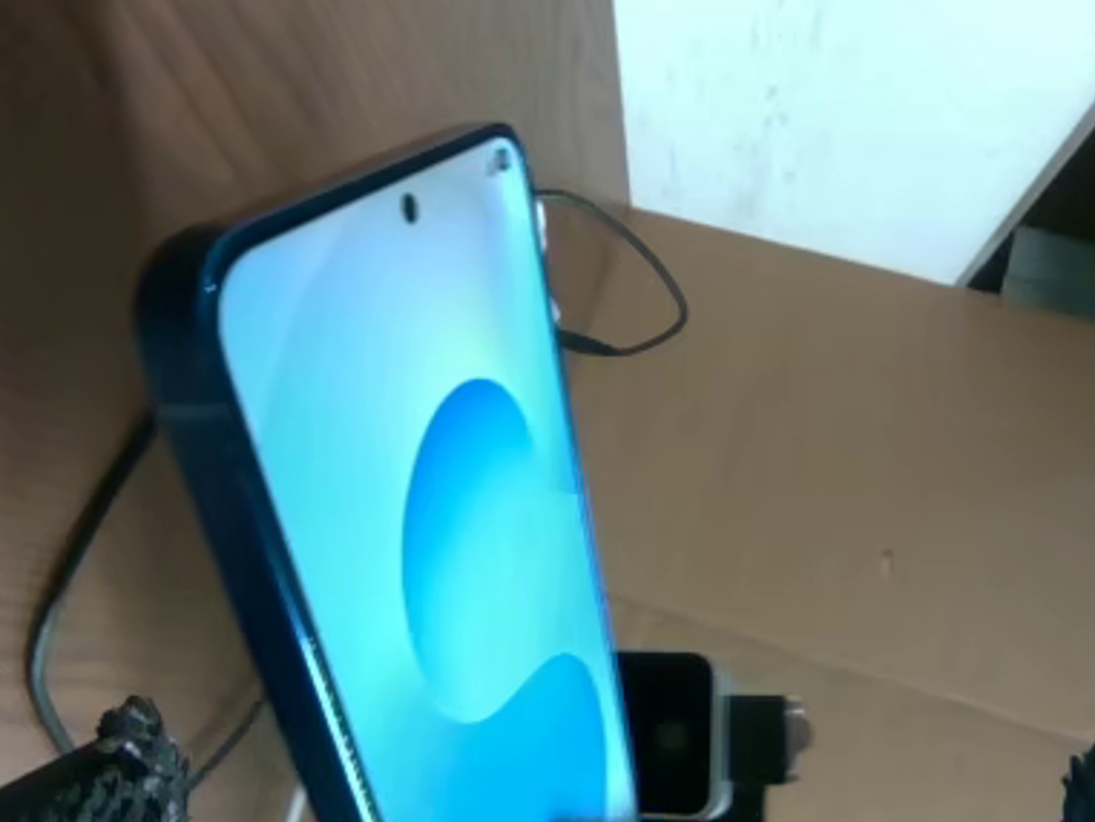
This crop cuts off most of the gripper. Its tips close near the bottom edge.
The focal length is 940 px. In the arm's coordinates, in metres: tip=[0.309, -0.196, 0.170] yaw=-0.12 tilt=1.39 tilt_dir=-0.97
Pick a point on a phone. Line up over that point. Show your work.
Phone: at (346, 320)
Where the gripper would land: (358, 713)
Gap right in the picture ≈ 0.035 m
Gap up in the picture ≈ 0.017 m
Picture right, in the arm's axes = (cos(yaw), sin(yaw)) = (cos(-0.12), sin(-0.12)) = (0.993, -0.120)
Picture up, in the arm's axes = (-sin(yaw), cos(yaw)) = (0.120, 0.993)
Move = gap right · picture right + gap up · picture up = 0.035 · (0.993, -0.120) + 0.017 · (0.120, 0.993) = (0.037, 0.013) m
Target = tip + move = (0.309, -0.196) + (0.037, 0.013) = (0.346, -0.183) m
Length of the move = √(0.037² + 0.013²) = 0.039 m
Already lined up (within 0.02 m)? 0.039 ≥ 0.02, so no
